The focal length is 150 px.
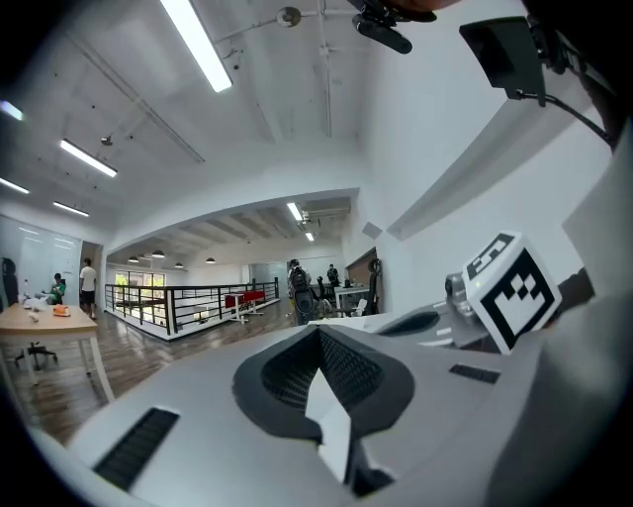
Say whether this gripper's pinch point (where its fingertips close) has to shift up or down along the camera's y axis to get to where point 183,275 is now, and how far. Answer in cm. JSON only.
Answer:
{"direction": "down", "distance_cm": 84.2}

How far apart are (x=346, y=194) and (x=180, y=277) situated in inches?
266.49

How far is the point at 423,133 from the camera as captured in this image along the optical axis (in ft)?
2.16

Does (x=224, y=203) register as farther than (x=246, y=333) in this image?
No

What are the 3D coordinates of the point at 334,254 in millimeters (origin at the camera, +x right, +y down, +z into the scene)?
(643, 61, 5406)

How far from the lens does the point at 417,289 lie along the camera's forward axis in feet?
4.29

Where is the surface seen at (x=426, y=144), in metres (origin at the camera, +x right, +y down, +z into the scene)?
(0.670, -0.669, 0.670)

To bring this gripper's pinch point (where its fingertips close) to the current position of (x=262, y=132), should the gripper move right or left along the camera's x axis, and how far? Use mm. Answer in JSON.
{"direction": "left", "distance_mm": 890}

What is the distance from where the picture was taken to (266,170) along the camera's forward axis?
6.655 feet

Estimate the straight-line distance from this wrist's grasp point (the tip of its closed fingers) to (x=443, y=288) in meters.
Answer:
1.27

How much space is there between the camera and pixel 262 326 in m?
3.21

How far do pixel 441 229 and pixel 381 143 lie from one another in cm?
106.4

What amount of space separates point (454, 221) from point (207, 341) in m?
3.66

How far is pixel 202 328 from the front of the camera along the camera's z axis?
2.61 meters

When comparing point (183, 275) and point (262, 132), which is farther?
point (183, 275)

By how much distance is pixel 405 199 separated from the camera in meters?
1.10

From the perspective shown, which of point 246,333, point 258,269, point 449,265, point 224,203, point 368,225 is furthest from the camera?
point 258,269

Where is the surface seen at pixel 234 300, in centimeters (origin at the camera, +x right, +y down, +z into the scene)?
(-217.6, 125.1, 357.5)

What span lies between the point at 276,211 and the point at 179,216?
2.72 meters

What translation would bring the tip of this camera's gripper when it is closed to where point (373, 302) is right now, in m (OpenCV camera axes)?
(0.649, 0.523, 1.532)

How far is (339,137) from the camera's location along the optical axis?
1.97 m

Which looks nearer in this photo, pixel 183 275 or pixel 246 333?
pixel 246 333

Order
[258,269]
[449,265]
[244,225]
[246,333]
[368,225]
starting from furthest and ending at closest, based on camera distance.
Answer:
[258,269] → [244,225] → [246,333] → [368,225] → [449,265]

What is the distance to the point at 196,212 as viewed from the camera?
208.0cm

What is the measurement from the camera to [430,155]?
67.1 centimetres

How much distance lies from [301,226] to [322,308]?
8.747 feet

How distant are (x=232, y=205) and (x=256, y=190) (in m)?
0.43
